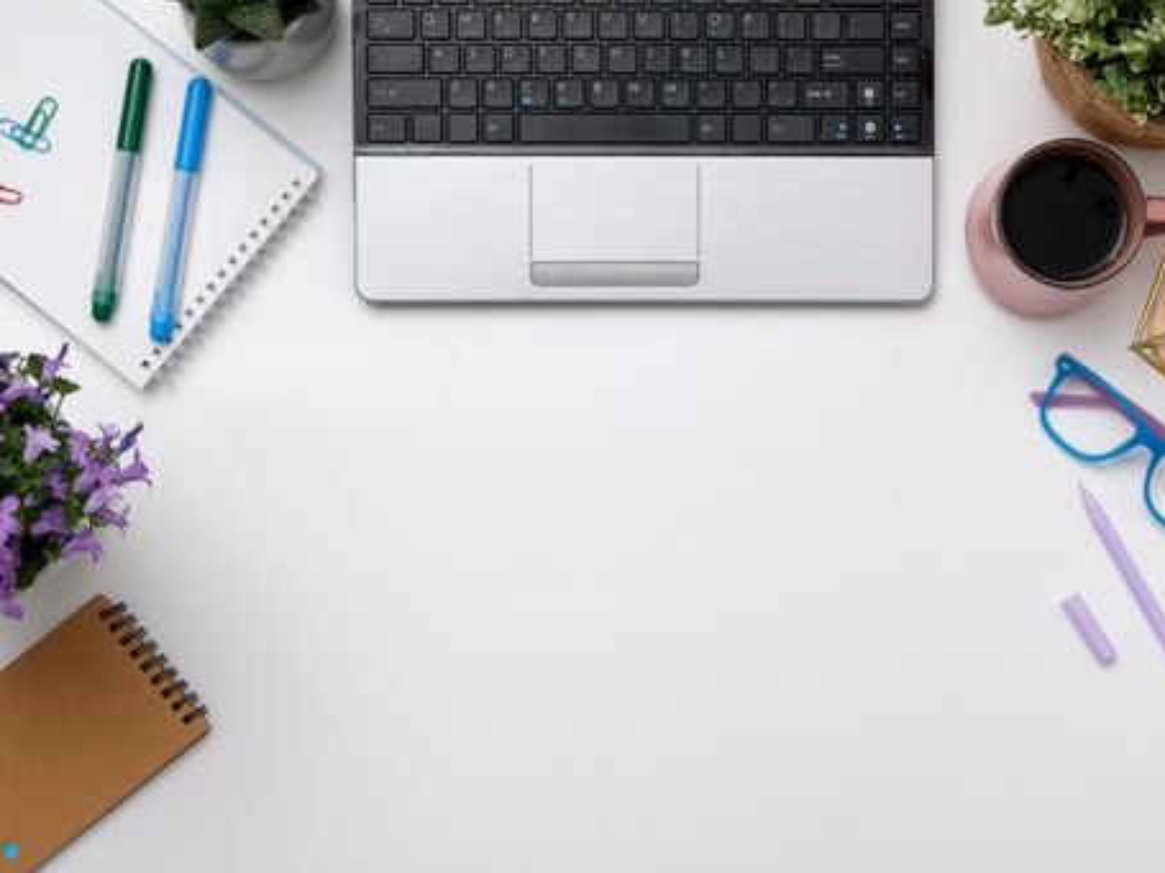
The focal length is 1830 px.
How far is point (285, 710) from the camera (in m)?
0.94
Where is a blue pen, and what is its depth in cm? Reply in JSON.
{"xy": [180, 208], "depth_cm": 93.2}
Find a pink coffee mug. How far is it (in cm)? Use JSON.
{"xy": [1097, 277], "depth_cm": 90.2}
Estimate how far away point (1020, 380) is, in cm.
95.4
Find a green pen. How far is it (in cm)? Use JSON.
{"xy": [121, 188], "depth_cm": 93.1}
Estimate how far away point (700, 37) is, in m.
0.93
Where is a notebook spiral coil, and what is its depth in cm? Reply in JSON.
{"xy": [229, 275], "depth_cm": 93.8}
